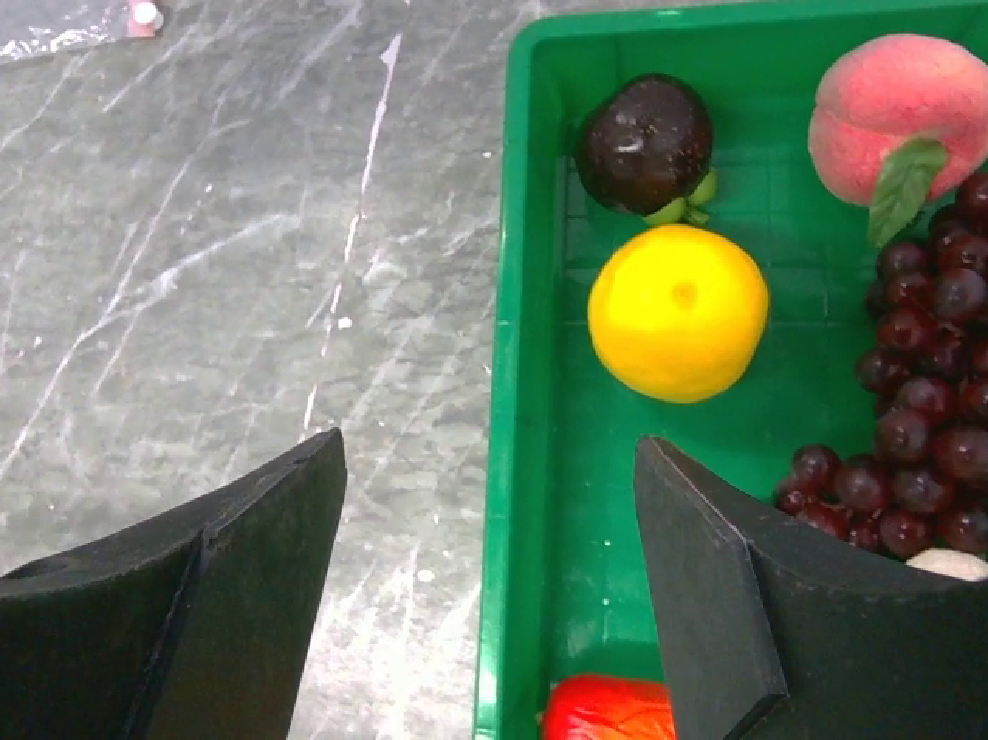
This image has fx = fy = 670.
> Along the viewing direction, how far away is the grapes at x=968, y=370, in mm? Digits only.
265
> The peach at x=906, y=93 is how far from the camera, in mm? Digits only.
259
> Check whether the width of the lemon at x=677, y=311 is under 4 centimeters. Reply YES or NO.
NO
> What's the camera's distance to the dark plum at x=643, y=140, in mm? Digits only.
292
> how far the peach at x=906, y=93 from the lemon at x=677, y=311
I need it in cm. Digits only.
12.2
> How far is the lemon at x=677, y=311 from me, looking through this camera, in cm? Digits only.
26.6
